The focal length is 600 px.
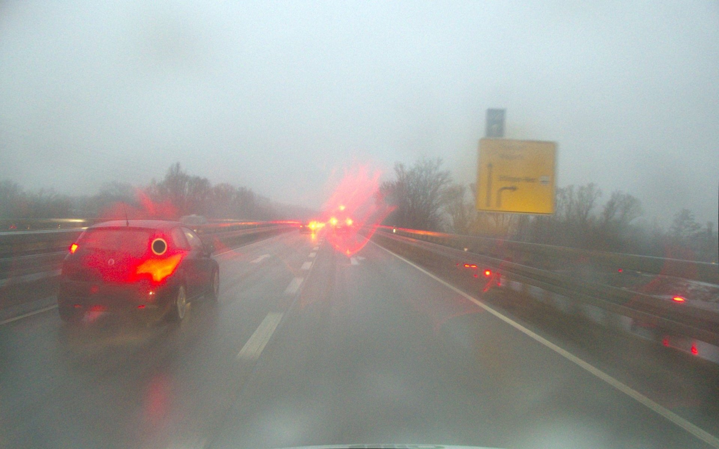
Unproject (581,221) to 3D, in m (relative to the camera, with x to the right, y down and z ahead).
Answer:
(6.72, 0.01, 18.79)

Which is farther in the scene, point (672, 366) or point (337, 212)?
point (337, 212)

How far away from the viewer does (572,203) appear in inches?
747

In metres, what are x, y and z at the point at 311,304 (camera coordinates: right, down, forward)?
(-0.97, 1.43, 10.78)

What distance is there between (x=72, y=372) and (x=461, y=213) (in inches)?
554

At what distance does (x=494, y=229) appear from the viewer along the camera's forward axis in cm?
1918

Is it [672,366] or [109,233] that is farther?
[109,233]

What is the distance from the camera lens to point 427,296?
19.2 meters

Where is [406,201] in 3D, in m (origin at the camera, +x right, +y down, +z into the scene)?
(1.31, -0.60, 19.49)

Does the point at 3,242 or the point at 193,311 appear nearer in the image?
the point at 193,311

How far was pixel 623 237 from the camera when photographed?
18418 millimetres

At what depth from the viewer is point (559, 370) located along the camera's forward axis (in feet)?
21.1

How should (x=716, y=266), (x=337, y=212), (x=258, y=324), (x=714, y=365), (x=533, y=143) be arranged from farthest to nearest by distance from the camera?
(x=337, y=212) → (x=533, y=143) → (x=258, y=324) → (x=714, y=365) → (x=716, y=266)

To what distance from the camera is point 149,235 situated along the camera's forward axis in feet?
24.2

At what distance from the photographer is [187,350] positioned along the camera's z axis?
7.01 metres

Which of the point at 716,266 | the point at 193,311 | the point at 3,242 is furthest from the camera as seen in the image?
the point at 3,242

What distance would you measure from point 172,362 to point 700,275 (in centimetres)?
569

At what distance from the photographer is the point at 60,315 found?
22.7ft

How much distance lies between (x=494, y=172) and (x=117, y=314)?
14.2 metres

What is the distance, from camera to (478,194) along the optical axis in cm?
1915

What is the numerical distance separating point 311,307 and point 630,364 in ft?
18.4

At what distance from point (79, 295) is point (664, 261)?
6.76 m

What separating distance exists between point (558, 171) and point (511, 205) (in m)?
1.79
